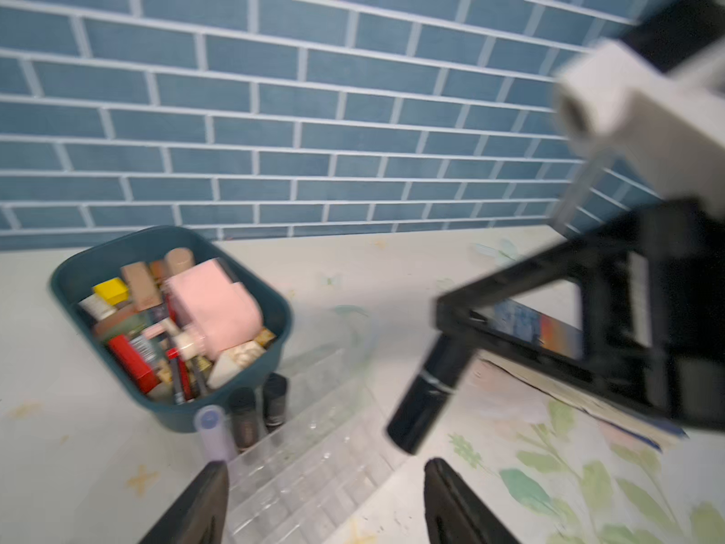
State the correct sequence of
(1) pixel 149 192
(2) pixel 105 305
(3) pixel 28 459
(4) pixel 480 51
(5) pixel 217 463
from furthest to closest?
(4) pixel 480 51, (1) pixel 149 192, (2) pixel 105 305, (3) pixel 28 459, (5) pixel 217 463

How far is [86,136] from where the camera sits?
0.35 meters

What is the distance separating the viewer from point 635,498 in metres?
0.32

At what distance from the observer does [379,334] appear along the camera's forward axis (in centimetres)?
40.1

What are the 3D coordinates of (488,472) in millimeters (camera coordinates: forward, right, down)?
(303, 120, 183)

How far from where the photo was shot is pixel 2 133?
1.020 feet

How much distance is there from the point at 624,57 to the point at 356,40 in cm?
41.3

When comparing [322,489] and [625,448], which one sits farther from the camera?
[625,448]

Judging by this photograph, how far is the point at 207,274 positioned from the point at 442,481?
0.32 m

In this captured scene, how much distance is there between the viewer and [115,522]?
19.6 cm

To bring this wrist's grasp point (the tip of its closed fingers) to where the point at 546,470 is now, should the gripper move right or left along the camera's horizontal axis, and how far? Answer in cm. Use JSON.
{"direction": "right", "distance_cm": 19.4}

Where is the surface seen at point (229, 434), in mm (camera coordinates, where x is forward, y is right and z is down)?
(254, -120, 137)

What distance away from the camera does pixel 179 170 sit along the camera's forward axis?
1.376 ft

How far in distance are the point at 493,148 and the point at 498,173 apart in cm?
6.2

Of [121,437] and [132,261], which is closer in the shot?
[121,437]

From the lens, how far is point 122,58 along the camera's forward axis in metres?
0.33

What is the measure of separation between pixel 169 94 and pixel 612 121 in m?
0.45

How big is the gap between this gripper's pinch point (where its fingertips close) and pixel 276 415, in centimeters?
20.7

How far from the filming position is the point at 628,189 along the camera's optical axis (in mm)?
677

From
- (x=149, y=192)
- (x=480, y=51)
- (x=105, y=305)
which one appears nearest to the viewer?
(x=105, y=305)

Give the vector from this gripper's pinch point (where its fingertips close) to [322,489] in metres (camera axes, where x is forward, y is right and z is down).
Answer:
(0.159, -0.024, 0.119)

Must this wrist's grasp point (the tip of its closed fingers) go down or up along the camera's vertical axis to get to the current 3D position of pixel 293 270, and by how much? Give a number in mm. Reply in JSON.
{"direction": "up", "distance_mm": 56}

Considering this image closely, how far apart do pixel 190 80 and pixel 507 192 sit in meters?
0.63

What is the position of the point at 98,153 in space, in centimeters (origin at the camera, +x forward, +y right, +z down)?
(36.3, -34.3, -14.4)

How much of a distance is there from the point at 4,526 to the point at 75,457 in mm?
52

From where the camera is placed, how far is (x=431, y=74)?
0.50 meters
